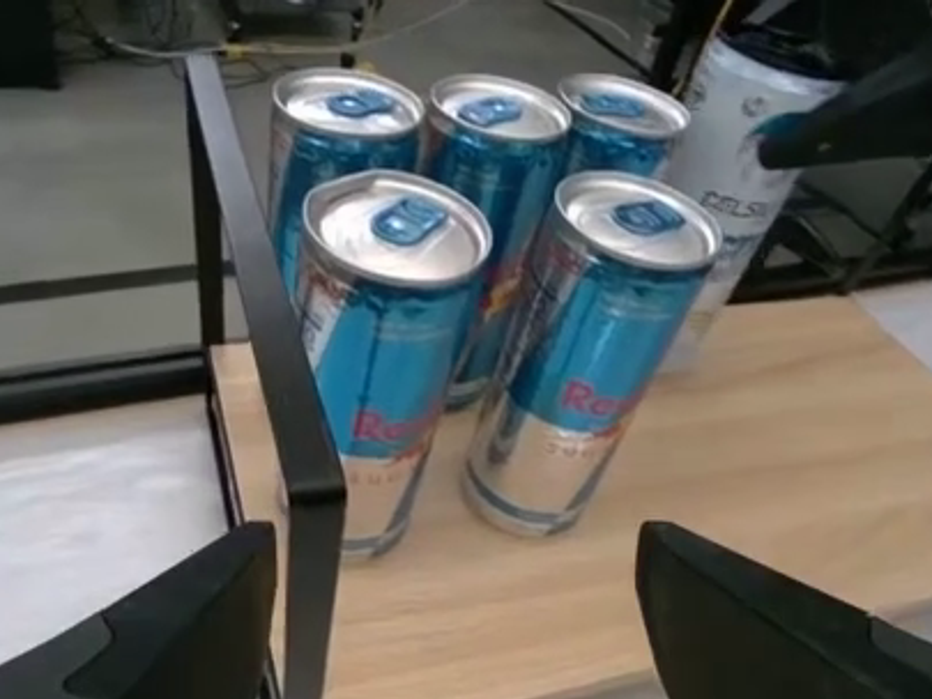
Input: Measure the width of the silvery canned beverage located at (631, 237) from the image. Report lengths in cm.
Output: Approximately 4.6 centimetres
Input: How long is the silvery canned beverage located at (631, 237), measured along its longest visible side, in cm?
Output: Approximately 13.5 centimetres
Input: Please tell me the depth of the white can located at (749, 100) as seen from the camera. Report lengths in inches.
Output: Approximately 10.9 inches
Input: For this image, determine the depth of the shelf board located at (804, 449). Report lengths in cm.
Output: Approximately 35.8 centimetres
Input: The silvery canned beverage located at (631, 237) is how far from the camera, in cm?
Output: Approximately 21.3 centimetres
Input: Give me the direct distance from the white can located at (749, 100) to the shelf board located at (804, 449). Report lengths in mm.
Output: Approximately 170 millimetres
